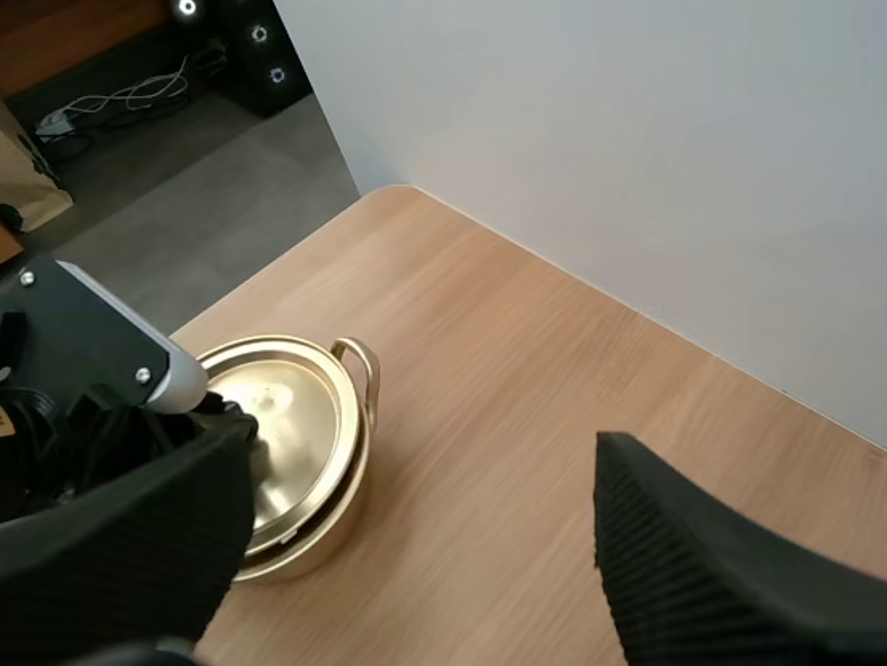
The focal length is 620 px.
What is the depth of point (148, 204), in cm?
215.8
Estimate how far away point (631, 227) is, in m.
0.49
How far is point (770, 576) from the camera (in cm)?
6.5
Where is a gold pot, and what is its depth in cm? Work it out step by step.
Position in the image: (311, 450)
Endpoints: (285, 337), (321, 560)
Apparent size = sqrt((321 - 285)^2 + (560 - 337)^2) = 226 px
Real size: about 16.7 cm
Depth = focal length * real size / apparent size = 620 * 16.7 / 226 = 45.8 cm
